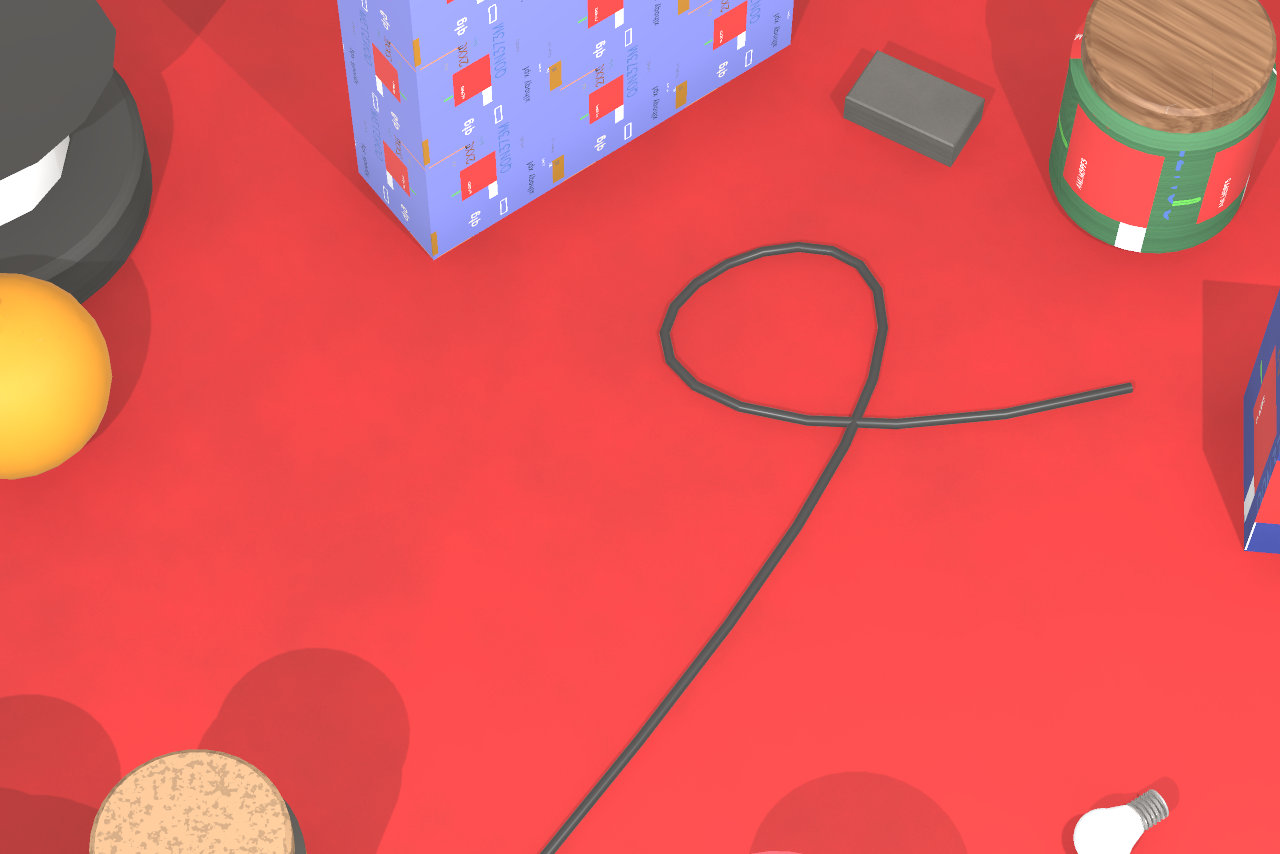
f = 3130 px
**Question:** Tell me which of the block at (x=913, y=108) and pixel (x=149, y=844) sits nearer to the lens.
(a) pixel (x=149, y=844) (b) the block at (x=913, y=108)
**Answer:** a

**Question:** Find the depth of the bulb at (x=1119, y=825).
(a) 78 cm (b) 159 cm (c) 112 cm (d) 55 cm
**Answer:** c

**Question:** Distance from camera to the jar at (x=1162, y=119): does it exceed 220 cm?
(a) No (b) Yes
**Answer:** a

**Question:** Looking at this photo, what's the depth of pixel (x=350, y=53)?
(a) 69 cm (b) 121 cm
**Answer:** b

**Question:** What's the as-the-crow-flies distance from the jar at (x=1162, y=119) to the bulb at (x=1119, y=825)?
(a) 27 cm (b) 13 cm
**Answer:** a

